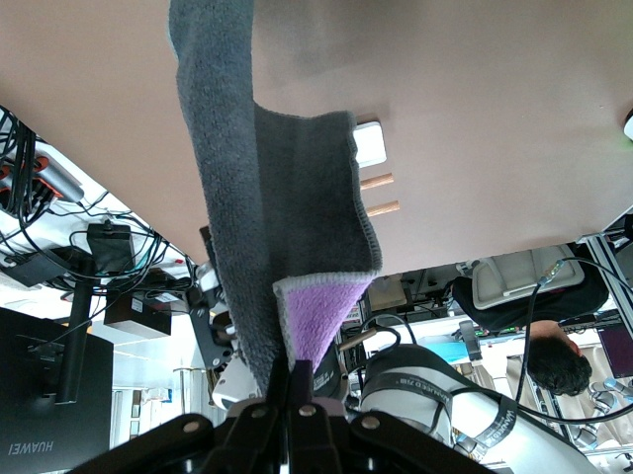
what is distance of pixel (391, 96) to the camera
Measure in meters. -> 0.560
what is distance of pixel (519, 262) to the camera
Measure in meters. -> 1.453
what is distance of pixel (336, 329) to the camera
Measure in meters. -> 0.170
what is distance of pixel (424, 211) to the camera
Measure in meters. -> 0.872
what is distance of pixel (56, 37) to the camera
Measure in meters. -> 0.426
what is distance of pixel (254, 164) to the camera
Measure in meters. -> 0.171
